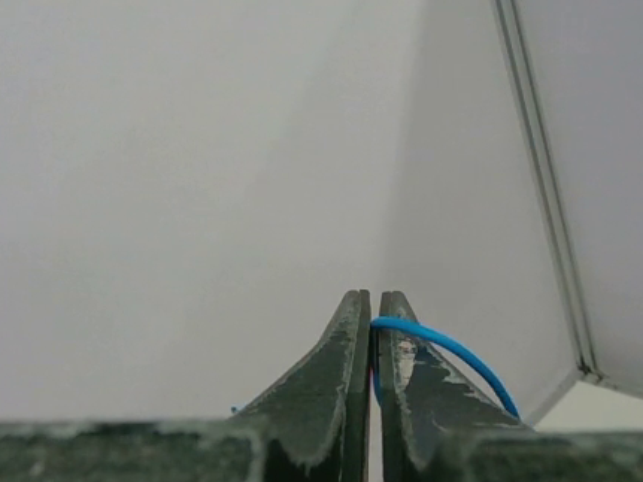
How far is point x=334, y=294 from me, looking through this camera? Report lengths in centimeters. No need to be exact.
I'd estimate 82 cm.
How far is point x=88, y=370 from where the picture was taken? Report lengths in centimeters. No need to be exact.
I'd say 66 cm.
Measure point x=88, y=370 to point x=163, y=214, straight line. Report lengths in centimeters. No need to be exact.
I get 17 cm.
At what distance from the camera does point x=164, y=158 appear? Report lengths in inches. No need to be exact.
I'd say 27 in.
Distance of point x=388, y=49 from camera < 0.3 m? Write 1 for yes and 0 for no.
0
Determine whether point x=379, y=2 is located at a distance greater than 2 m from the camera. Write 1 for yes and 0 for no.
0
